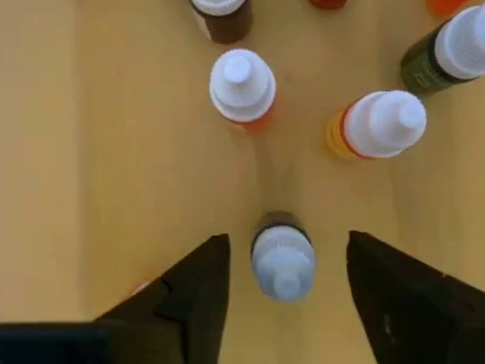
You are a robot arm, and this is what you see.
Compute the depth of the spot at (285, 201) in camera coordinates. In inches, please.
Approximately 5.0 inches.
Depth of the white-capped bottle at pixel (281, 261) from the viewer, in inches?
Approximately 3.2 inches.
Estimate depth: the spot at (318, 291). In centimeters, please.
Approximately 12.8 centimeters.
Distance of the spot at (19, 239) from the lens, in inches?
Approximately 5.3 inches.
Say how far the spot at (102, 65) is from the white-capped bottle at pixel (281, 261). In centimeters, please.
Approximately 9.8 centimeters.
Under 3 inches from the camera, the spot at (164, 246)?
No.
